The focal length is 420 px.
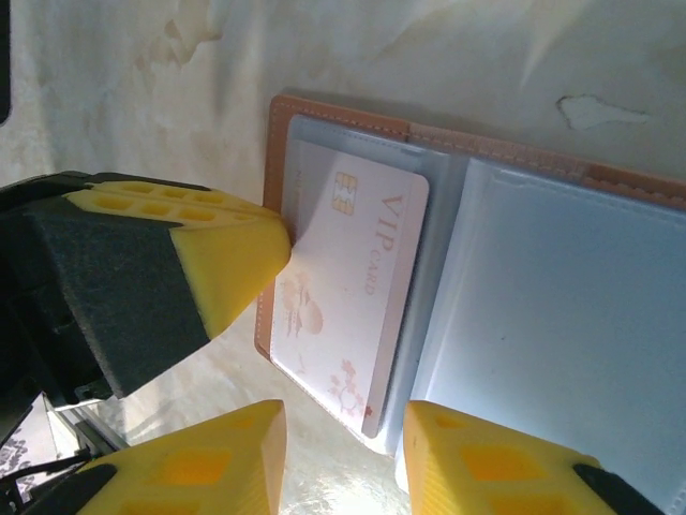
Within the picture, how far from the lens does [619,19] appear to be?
79mm

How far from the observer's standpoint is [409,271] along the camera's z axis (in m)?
0.112

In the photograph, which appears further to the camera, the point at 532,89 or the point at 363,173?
the point at 363,173

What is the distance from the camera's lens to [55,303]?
0.116 m

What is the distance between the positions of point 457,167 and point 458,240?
0.017 metres

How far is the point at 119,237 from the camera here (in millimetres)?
107

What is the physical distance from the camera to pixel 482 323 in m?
0.101

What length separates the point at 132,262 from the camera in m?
0.110

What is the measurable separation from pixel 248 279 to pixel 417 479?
0.244ft

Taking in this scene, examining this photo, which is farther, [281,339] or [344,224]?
[281,339]

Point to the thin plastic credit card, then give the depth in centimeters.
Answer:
(348, 279), 12.8 centimeters

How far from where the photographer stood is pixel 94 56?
0.247m

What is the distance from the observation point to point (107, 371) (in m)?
0.119

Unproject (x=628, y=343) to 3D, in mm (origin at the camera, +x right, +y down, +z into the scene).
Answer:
(56, 16, 81)

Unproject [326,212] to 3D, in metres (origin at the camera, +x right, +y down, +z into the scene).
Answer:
(-0.005, -0.015, 0.129)

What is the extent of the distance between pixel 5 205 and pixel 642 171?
16.0 cm

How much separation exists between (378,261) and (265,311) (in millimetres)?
69
